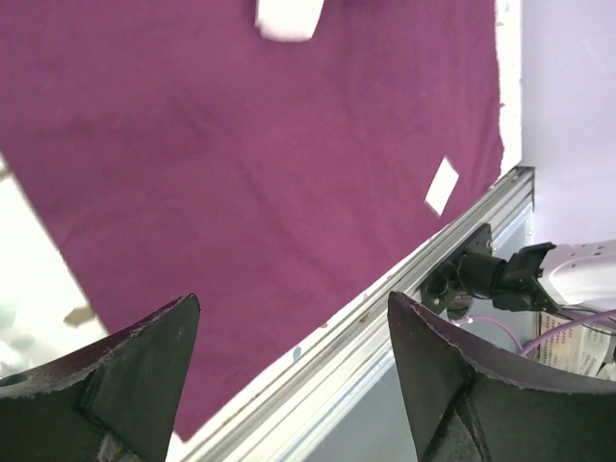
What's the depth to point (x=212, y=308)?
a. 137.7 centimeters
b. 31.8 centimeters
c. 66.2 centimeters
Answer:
b.
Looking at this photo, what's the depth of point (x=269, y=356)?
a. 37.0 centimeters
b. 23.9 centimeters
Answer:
a.
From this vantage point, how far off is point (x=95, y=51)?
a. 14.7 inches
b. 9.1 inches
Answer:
b.
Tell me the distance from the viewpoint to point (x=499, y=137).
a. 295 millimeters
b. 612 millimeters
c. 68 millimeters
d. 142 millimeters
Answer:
b.
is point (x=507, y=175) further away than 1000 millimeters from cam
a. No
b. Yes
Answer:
a.
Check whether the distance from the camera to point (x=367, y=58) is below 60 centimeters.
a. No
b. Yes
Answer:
b.
